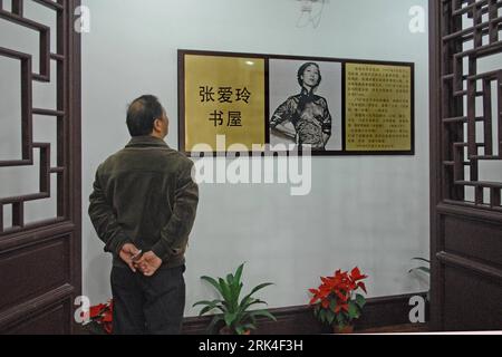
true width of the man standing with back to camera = 0.53 m
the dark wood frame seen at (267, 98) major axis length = 1.58 m
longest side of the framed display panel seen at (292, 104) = 1.53 m
